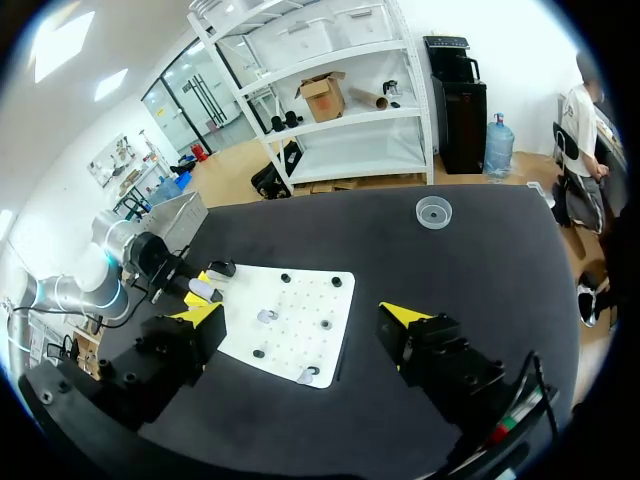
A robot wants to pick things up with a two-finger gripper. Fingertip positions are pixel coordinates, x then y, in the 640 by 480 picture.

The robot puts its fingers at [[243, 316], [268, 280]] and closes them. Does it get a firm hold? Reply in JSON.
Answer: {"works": false, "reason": "misses"}

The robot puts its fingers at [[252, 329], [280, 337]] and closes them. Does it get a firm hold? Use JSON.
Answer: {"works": false, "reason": "slips"}

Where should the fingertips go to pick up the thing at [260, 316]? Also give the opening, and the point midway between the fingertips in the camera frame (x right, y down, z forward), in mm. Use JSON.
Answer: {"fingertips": [[269, 330], [274, 308]], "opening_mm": 33, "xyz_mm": [-49, 118, 272]}

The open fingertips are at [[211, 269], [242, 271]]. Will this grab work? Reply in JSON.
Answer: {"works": true}

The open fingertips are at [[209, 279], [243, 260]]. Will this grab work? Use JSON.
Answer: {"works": false, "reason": "blocked"}

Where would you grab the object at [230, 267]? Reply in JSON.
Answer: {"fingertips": [[230, 283], [238, 259]]}

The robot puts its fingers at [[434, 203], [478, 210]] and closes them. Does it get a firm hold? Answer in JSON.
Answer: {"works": false, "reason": "finger_hits_object"}

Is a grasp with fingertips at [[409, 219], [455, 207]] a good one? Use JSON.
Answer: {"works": true}

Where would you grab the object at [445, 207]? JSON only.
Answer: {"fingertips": [[410, 210], [457, 216]]}

